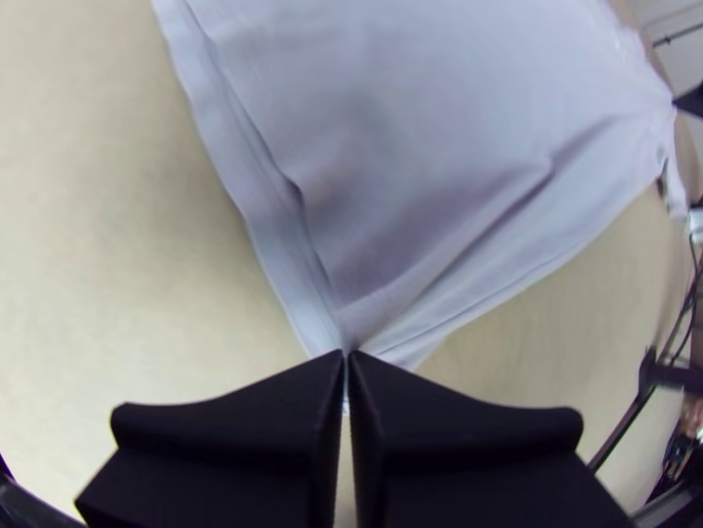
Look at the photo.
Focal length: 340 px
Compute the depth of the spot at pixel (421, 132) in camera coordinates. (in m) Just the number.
0.161
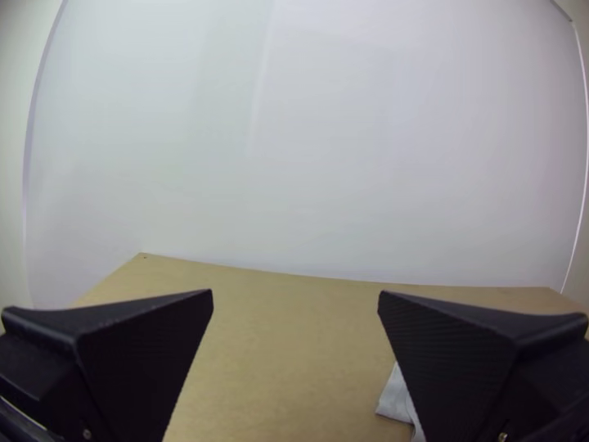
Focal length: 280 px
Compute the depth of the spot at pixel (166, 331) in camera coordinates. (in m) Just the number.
0.069
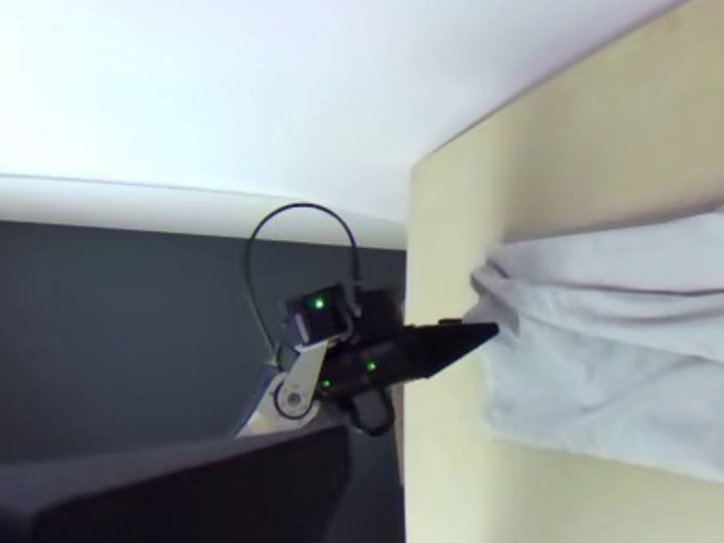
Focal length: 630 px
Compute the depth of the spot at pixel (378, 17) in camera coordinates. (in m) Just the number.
0.566
